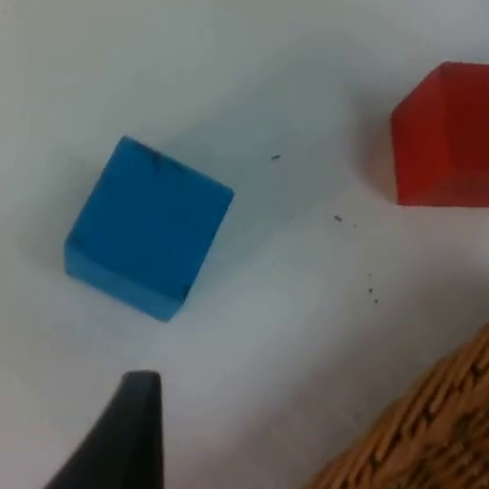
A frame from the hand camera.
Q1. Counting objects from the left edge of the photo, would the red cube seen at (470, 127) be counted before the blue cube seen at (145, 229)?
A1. no

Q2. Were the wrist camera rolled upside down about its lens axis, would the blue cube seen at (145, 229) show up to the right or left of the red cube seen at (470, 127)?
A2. right

